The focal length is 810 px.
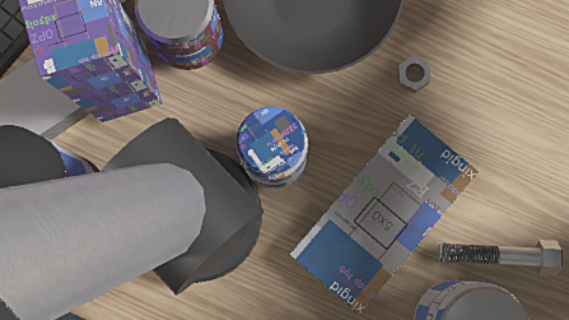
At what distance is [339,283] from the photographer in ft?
2.613

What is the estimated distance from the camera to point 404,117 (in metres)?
0.855

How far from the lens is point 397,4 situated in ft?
2.704

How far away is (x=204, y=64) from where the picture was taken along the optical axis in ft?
2.807

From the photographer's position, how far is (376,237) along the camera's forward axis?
802mm

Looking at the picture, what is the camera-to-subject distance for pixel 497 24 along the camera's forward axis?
0.866m

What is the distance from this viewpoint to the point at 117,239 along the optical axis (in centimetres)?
48.7
